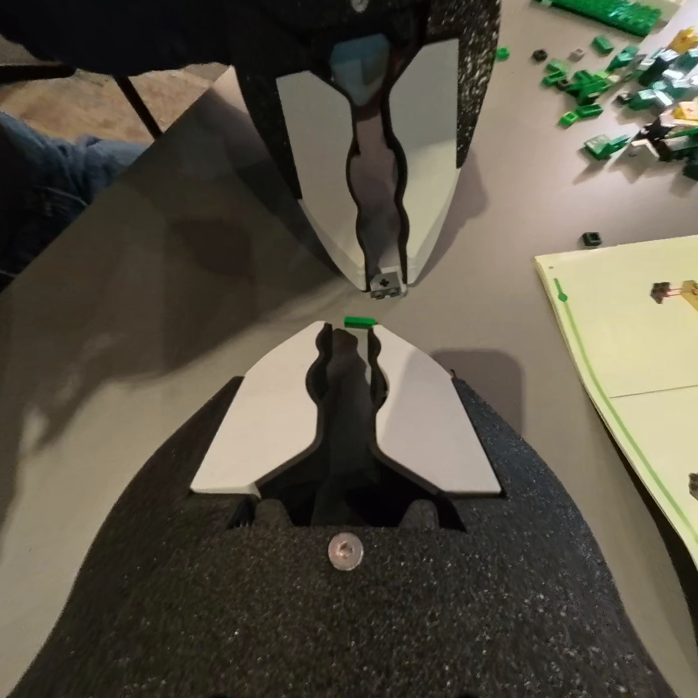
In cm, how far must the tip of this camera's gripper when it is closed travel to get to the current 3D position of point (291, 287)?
4.9

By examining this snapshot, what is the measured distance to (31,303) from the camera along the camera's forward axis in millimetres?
166

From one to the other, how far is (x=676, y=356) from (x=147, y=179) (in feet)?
1.068

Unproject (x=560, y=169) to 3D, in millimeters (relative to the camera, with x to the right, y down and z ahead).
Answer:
(138, -118, 191)

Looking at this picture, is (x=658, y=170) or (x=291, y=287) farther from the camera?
(x=658, y=170)

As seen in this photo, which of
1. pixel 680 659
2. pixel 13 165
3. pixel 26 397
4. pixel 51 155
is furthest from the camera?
pixel 51 155

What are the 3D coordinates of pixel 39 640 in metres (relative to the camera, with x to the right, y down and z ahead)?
(-0.125, 0.117, 0.118)

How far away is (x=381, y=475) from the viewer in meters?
0.072

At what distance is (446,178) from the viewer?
0.126 meters

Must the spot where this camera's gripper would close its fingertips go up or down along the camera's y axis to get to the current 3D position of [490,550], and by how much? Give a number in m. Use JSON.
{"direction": "down", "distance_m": 0.044}

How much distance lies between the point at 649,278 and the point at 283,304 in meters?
0.206

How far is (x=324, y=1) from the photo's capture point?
0.096 metres

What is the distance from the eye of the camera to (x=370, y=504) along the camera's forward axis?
5.22 inches

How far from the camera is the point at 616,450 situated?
138 millimetres

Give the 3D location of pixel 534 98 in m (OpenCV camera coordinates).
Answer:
(0.134, -0.182, 0.212)

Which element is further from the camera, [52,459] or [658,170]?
[658,170]

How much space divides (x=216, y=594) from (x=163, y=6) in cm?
25.3

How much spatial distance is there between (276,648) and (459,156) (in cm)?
15.6

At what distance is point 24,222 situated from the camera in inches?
8.50

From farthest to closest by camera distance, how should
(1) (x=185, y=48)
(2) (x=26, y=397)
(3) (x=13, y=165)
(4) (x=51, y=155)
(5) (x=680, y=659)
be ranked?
(4) (x=51, y=155) → (3) (x=13, y=165) → (1) (x=185, y=48) → (2) (x=26, y=397) → (5) (x=680, y=659)

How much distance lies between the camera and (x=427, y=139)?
4.67 inches

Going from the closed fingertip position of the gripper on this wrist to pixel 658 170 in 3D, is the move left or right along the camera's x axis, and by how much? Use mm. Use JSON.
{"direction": "right", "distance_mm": 200}

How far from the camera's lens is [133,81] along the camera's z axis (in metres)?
1.247

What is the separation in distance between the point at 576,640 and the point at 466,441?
1.47 inches

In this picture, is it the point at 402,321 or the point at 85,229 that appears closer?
the point at 402,321

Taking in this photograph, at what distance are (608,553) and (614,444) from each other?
0.153 ft

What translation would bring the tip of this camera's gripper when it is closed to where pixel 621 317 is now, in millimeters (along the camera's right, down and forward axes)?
(146, -7, 14)
